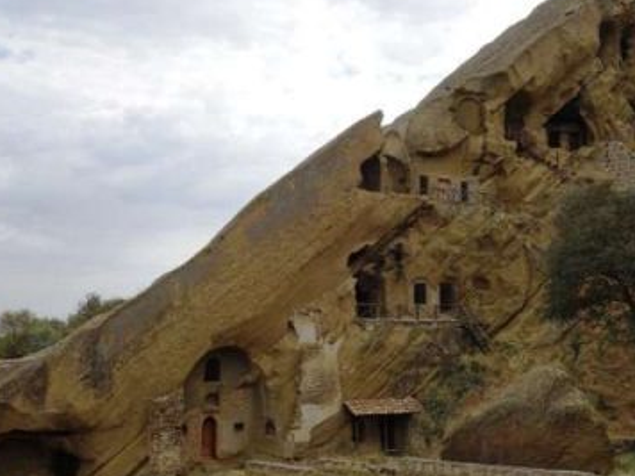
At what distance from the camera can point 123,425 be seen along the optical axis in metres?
24.5

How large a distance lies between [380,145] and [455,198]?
3.82 m

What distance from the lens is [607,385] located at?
24.7 metres

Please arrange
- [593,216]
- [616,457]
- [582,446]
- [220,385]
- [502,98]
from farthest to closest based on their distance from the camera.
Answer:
[502,98]
[220,385]
[593,216]
[616,457]
[582,446]

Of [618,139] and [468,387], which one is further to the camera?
[618,139]

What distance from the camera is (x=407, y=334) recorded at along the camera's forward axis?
26883mm

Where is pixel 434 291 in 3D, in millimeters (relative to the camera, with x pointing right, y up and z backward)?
(3474, -1592, -28937)

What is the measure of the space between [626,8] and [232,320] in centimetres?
1965

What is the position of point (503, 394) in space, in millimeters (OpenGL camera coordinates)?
(3181, -2680, -16603)

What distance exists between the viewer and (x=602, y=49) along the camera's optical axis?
3527 centimetres

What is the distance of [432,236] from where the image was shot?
94.9 feet

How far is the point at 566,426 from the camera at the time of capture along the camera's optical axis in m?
15.6

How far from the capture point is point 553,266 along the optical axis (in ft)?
75.7

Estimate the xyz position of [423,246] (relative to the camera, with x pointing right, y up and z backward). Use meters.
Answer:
(3.14, -0.26, -28.82)

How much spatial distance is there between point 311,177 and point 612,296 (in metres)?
8.40

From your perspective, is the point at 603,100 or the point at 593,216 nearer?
the point at 593,216

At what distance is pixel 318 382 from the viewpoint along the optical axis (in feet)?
84.3

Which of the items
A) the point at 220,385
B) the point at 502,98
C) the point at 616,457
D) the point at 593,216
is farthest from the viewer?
the point at 502,98

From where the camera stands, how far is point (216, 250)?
24.9 meters

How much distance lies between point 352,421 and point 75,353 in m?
7.36

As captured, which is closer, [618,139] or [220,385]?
[220,385]

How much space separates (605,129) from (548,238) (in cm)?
690

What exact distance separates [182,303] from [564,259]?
9.42m
